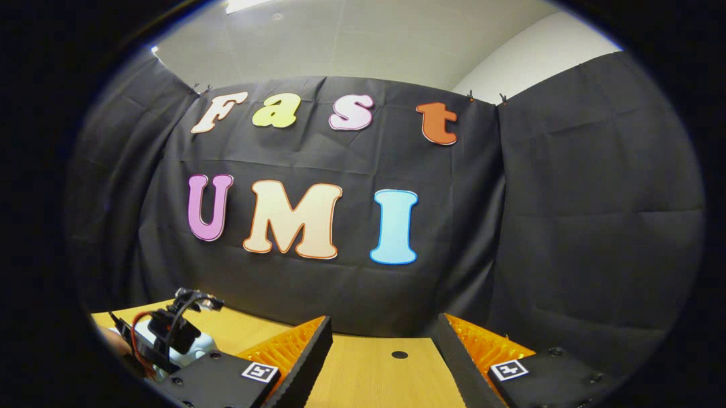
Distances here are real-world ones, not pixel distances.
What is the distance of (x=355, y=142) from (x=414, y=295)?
2.409 feet

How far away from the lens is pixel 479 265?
0.775 meters

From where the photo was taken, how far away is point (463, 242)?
784mm

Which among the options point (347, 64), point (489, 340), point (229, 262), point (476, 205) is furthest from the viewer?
point (347, 64)

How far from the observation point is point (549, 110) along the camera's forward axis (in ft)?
1.925

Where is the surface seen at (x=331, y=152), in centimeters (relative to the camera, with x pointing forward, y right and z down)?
(85.0, -12.9, -23.7)

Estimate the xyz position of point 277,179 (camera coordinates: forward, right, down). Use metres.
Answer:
(0.797, -0.337, -0.114)

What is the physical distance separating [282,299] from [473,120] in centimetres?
127.5

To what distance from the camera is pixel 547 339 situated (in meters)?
0.373

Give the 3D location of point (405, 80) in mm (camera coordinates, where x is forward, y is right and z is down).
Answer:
(2308, 481, -1825)

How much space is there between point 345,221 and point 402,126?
539mm

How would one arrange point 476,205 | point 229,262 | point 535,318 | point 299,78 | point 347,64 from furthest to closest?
1. point 347,64
2. point 299,78
3. point 476,205
4. point 229,262
5. point 535,318

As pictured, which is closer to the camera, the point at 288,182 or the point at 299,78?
the point at 288,182

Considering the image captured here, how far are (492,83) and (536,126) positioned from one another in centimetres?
113.8

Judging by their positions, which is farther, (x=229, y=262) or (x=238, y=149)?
(x=238, y=149)

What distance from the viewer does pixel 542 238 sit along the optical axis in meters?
0.577

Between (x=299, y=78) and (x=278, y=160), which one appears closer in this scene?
(x=278, y=160)

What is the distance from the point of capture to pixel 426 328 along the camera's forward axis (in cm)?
70.4

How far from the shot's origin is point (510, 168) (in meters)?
0.823

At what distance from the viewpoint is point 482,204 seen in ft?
2.727

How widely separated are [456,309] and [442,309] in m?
0.068

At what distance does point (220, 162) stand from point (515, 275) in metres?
1.370

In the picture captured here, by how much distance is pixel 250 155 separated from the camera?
0.821 metres
